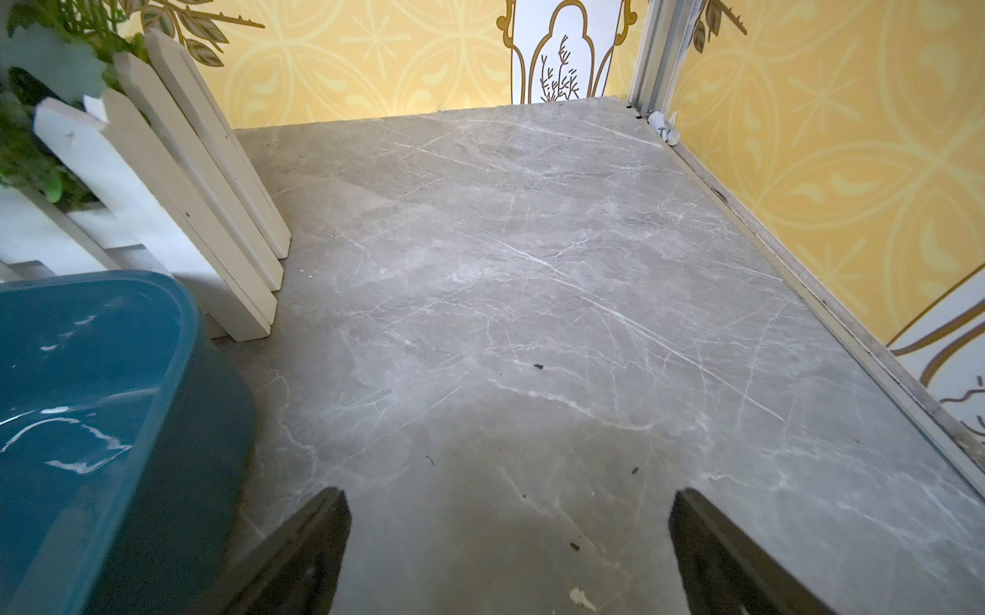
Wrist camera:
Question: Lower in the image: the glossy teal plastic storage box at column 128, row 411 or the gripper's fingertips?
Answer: The gripper's fingertips

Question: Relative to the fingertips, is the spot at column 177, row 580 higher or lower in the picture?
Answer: Lower

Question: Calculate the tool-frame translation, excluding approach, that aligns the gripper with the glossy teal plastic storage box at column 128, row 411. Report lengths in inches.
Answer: Left by 7.4 in; down by 1.2 in

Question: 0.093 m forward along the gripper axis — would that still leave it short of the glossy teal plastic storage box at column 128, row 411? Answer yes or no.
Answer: No

